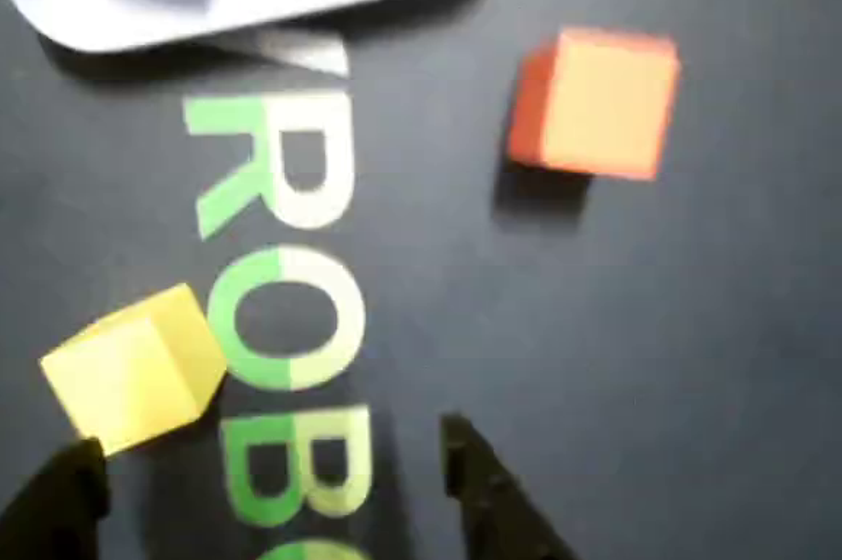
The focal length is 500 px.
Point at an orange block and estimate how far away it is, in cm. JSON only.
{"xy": [591, 113], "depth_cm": 9.9}
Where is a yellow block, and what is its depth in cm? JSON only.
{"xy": [140, 375], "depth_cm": 10.4}
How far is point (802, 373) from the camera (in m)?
0.144
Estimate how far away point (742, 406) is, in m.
0.144
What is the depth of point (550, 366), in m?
0.136
